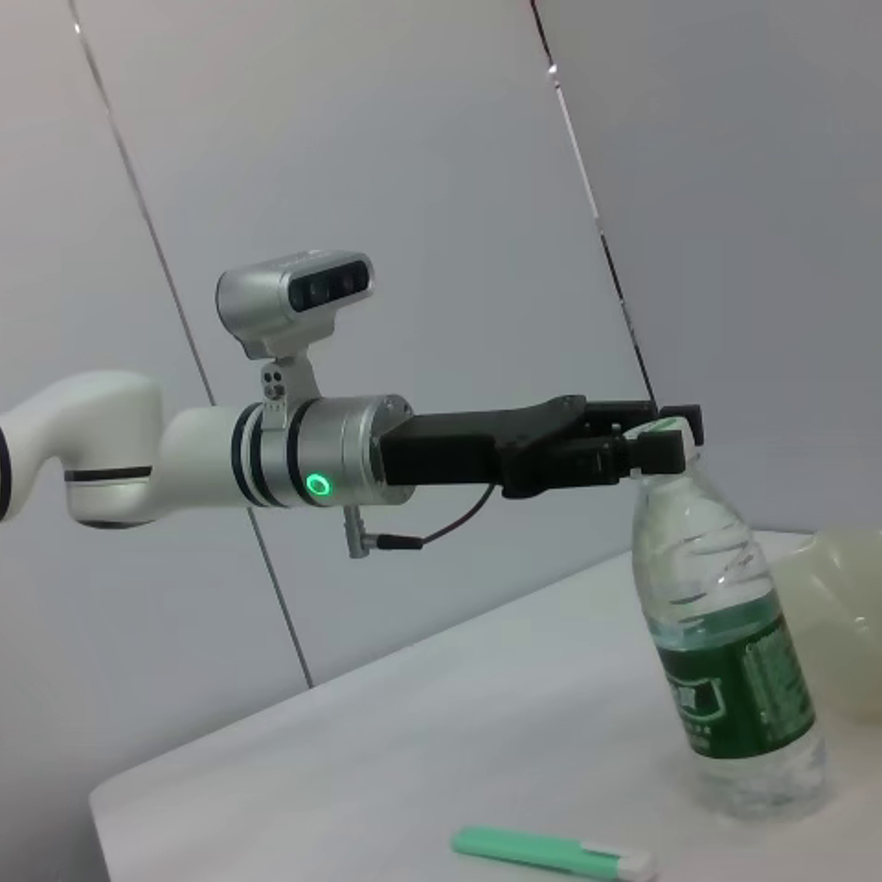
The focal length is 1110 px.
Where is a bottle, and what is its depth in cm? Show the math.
Location: (701, 570)
Opposite edges: (650, 423), (781, 816)
Span in the image = sqrt((781 - 650)^2 + (816 - 423)^2) = 414 px
Physical span ≈ 18.8 cm
Distance = focal length * physical span / span in the image = 1110 * 18.8 / 414 = 50.4 cm
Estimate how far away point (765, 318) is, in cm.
88.3
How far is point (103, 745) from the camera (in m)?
0.909
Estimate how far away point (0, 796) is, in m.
0.881
